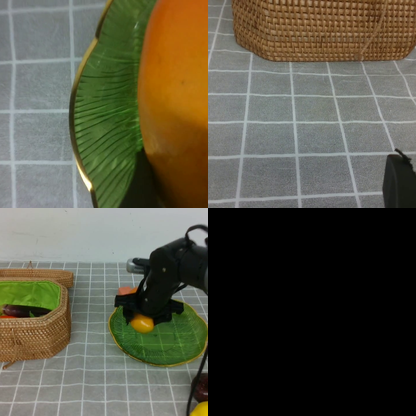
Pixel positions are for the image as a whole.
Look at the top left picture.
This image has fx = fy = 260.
Measured from the camera, the spot at pixel column 80, row 195 is 20.5 cm away.
In camera coordinates, the spot at pixel column 122, row 93 has a depth of 17.9 cm.
Of the spot at pixel column 122, row 119 and the spot at pixel column 73, row 27, the one with the larger depth is the spot at pixel column 73, row 27.
In the comparison between the spot at pixel column 78, row 63 and the spot at pixel column 193, row 55, the closer to the camera is the spot at pixel column 193, row 55.
The camera depth at the spot at pixel column 24, row 43 is 21.5 cm.
The spot at pixel column 78, row 63 and the spot at pixel column 122, row 119 are 6.1 cm apart.
